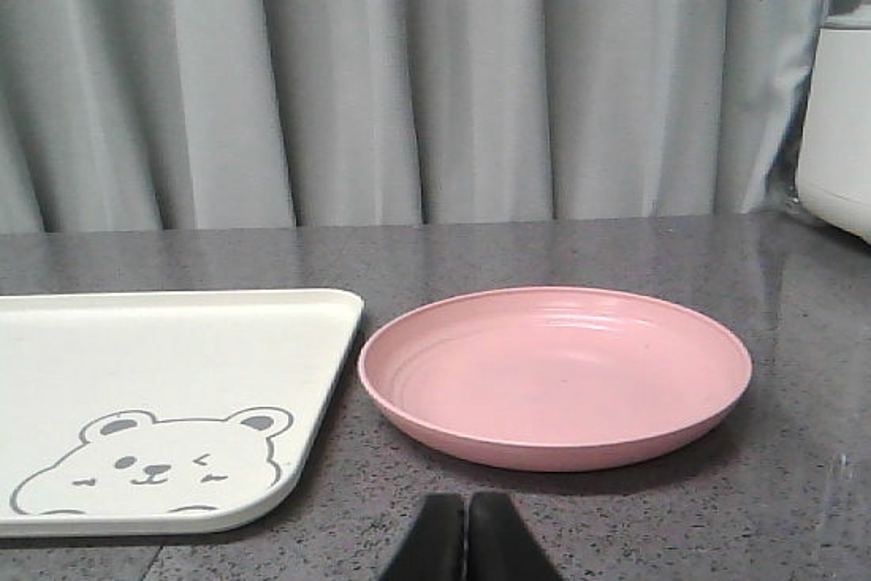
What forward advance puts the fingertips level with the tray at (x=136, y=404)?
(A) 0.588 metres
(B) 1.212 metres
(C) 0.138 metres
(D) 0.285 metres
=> (D) 0.285 metres
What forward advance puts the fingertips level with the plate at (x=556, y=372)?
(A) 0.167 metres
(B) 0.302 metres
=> (B) 0.302 metres
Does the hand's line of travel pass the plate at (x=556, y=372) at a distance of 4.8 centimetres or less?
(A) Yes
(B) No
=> (B) No
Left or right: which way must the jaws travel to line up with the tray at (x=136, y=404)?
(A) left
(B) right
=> (A) left
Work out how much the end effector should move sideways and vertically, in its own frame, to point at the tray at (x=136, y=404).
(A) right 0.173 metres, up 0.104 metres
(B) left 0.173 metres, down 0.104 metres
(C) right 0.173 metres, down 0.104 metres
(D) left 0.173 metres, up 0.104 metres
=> (B) left 0.173 metres, down 0.104 metres
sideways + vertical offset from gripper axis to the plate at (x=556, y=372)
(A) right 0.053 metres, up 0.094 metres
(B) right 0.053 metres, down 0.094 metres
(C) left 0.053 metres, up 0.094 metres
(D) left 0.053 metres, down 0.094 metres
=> (B) right 0.053 metres, down 0.094 metres
